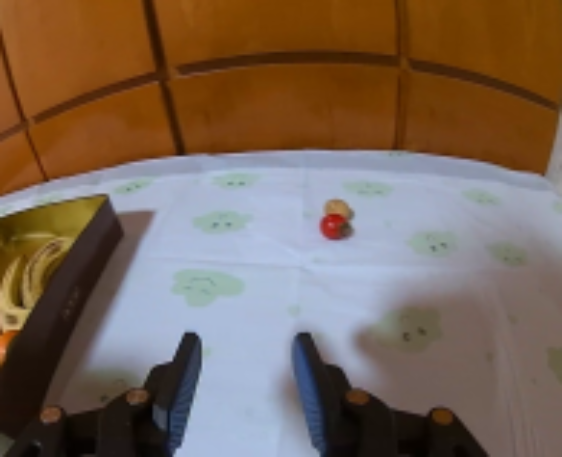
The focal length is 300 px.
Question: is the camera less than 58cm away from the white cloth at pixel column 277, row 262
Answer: yes

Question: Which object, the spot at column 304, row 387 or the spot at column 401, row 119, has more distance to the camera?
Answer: the spot at column 401, row 119

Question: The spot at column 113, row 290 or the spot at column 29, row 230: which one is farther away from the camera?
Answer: the spot at column 29, row 230

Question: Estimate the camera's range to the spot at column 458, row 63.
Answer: 37.1cm

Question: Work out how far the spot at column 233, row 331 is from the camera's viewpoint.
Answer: 21.8cm

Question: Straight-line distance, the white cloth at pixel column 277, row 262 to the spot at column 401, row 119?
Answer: 34.4cm

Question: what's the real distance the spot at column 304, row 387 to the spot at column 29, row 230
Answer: 45.5cm

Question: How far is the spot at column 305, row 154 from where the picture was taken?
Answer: 45.8cm

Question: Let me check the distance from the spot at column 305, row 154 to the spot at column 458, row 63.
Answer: 32.0cm

